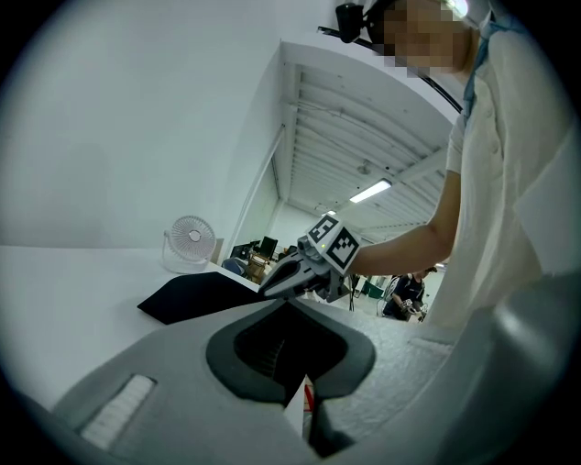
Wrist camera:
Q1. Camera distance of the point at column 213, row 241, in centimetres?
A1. roughly 43.2 cm

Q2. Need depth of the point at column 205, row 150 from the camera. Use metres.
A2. roughly 0.658 m

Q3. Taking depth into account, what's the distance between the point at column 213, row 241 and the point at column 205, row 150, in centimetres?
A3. roughly 60.2 cm

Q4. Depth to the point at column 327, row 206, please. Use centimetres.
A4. roughly 483.6 cm

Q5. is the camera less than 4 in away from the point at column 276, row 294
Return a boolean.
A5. false

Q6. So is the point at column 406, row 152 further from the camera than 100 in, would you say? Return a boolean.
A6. false

